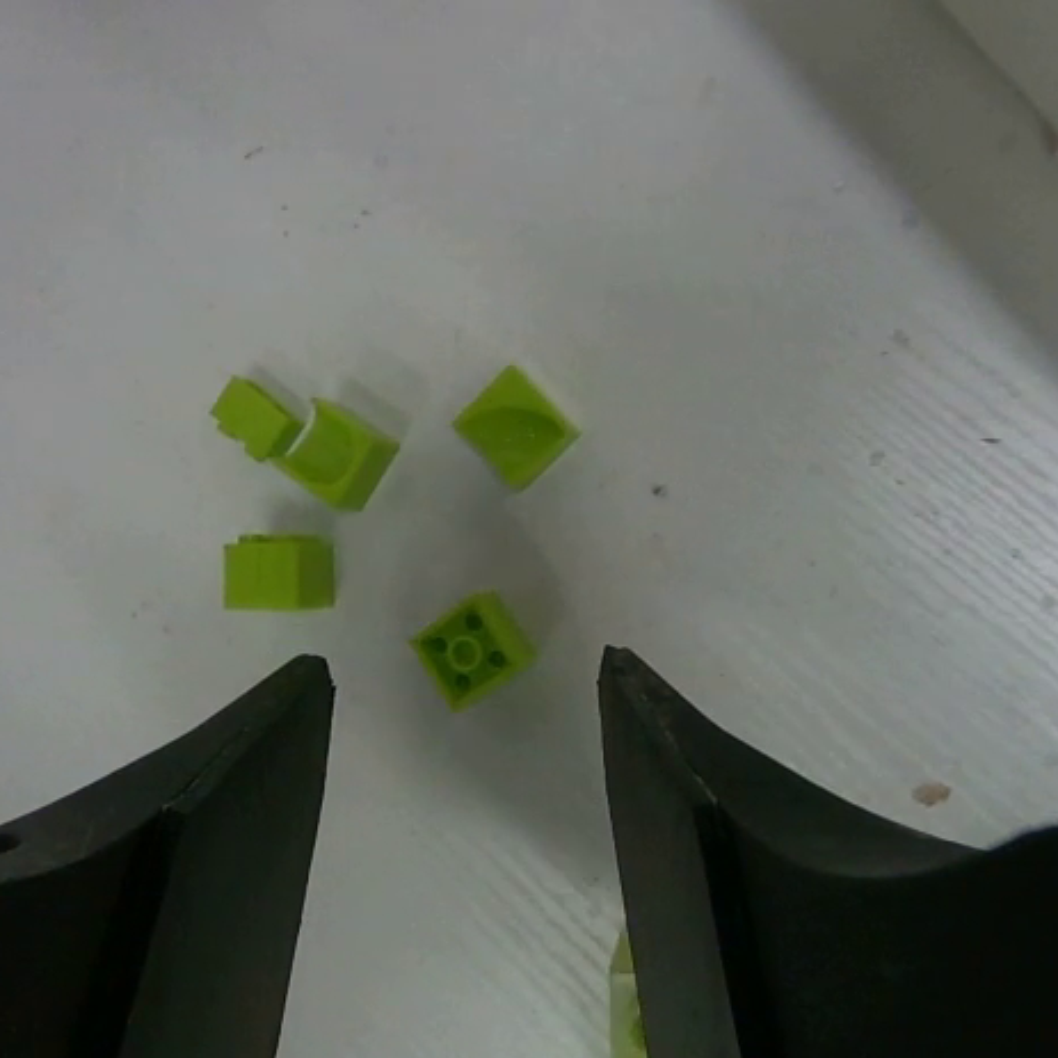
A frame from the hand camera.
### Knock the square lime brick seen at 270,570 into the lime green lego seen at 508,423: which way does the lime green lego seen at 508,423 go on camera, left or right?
right

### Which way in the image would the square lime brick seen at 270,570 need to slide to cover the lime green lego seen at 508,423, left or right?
right

